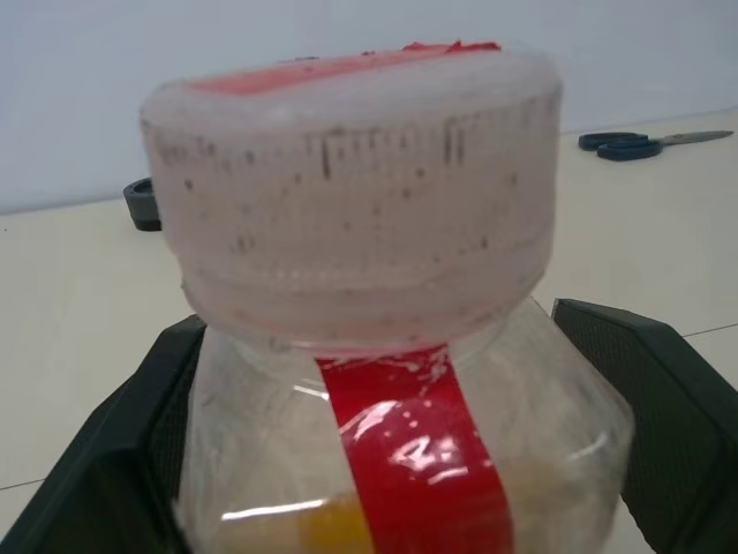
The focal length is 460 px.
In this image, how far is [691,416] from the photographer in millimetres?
62

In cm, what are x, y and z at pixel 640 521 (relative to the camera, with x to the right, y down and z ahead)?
(4.0, 3.6, 6.6)

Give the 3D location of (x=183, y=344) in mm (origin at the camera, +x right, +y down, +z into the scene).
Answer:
(-29, 10, 71)

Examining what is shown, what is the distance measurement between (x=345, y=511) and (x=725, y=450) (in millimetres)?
50

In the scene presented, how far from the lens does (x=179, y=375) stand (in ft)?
0.219

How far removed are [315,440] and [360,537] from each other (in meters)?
0.013

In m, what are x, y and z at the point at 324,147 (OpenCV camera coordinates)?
(-0.008, -0.024, 0.083)

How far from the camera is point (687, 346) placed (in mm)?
70

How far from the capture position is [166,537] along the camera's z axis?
6.2 cm

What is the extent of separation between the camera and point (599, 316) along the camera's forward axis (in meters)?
0.081

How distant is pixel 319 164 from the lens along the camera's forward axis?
0.080 meters

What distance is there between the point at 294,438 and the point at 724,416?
0.056 meters

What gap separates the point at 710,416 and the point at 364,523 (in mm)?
48

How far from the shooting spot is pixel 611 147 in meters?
0.494

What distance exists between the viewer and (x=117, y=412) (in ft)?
0.201

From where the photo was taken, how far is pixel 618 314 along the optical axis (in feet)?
0.265
